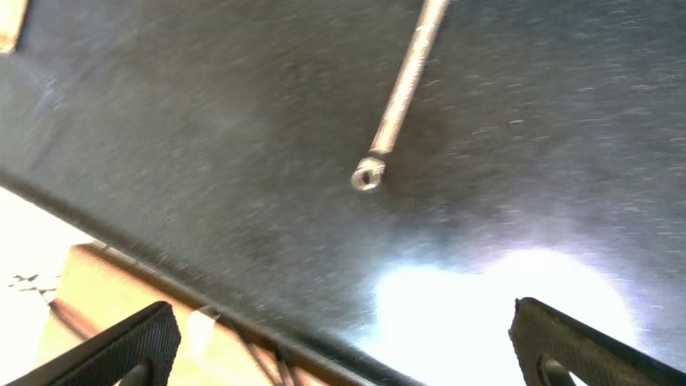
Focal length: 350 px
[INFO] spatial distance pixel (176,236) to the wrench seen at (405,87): 0.26 m
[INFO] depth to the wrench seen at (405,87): 0.29 m
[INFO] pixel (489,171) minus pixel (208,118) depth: -0.08 m
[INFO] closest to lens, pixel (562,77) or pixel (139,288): pixel (562,77)
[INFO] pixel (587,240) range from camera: 0.25 m
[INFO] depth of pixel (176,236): 0.35 m
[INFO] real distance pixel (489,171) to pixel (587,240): 0.08 m
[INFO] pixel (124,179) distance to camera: 0.38 m
